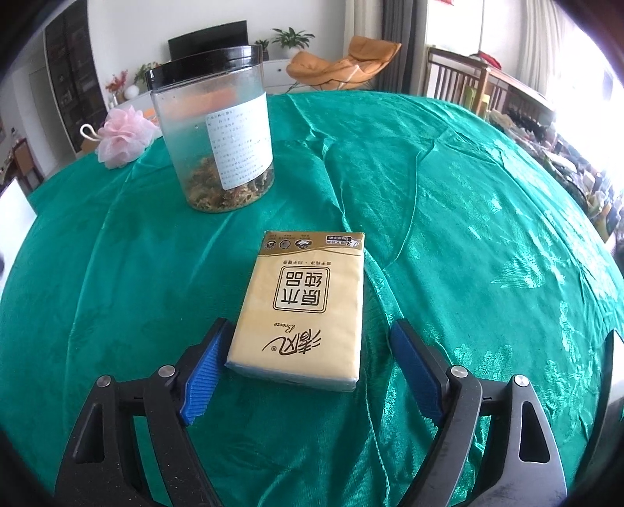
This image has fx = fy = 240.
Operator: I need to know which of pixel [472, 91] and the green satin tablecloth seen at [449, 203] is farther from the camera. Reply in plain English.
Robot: Pixel [472, 91] is deeper.
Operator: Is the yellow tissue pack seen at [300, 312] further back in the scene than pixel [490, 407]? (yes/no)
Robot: Yes
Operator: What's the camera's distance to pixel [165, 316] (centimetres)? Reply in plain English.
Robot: Close to 12.3 cm.
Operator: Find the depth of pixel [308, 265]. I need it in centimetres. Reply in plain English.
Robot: 11.1 cm.
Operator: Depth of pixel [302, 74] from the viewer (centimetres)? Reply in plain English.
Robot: Estimated at 142.3 cm.
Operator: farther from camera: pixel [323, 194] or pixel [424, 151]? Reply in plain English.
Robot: I'd go with pixel [424, 151].
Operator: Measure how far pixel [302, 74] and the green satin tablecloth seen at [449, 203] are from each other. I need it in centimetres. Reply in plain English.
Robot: Just about 182.7 cm.
